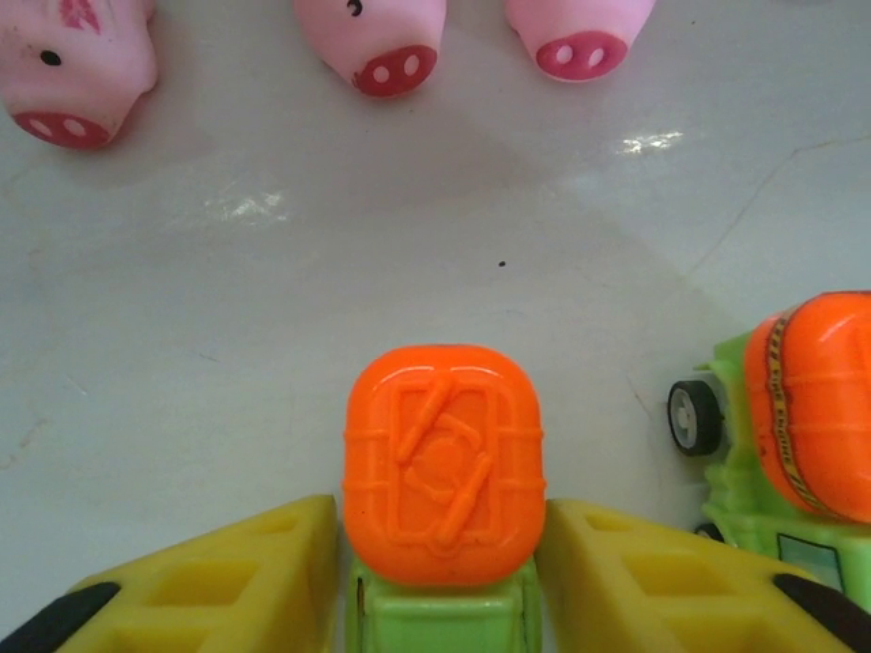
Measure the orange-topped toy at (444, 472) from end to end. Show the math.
Physical size ≈ 2.9 cm
Edges: (444, 346), (444, 585)
Apparent size = 585 - 346 = 239 px
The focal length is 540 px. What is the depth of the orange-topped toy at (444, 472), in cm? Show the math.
Distance = focal length · physical size / apparent size = 540 · 2.9 / 239 = 6.6 cm
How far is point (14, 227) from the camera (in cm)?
11.2
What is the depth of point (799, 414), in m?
0.07
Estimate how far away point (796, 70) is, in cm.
11.5
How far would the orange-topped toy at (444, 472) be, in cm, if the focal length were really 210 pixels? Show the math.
Distance = focal length · physical size / apparent size = 210 · 2.9 / 239 = 2.5 cm
